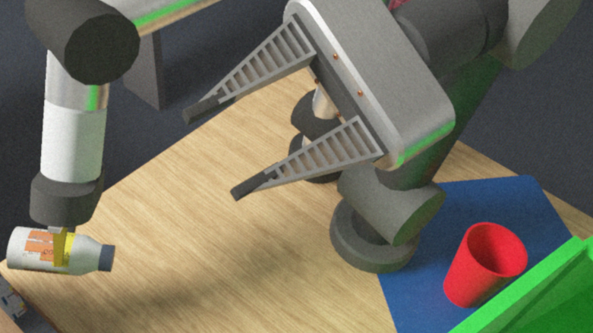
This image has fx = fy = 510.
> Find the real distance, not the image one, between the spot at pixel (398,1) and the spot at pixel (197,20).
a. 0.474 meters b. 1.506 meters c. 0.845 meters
c
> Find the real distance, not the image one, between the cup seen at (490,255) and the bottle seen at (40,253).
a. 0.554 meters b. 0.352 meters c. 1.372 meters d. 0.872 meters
a
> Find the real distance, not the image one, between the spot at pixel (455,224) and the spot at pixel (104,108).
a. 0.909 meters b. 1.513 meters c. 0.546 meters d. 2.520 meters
c
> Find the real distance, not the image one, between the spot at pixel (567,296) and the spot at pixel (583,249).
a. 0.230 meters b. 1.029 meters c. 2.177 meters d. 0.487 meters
a
